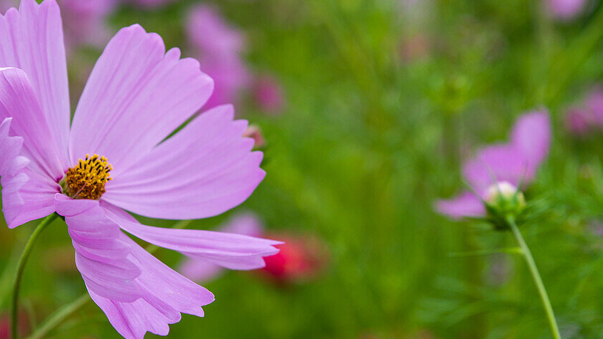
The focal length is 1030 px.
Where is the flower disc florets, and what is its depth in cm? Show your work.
Location: (87, 179)
Edge pixels: (65, 194), (109, 164)
Span in pixels = √((109 − 65)² + (194 − 164)²) = 53 px
Actual span ≈ 1.1 cm
Distance from the camera = focal length × actual span / span in pixels = 1030 × 1.1 / 53 = 21.4 cm
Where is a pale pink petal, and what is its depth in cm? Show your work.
Location: (201, 242)
Edge pixels: (107, 216), (275, 253)
Span in pixels = √((275 − 107)² + (253 − 216)²) = 172 px
Actual span ≈ 3.4 cm
Distance from the camera = focal length × actual span / span in pixels = 1030 × 3.4 / 172 = 20.4 cm
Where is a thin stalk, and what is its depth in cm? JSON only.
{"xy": [15, 307], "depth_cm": 20.2}
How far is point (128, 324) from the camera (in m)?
0.195
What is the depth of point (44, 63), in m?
0.211
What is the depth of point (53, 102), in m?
0.214
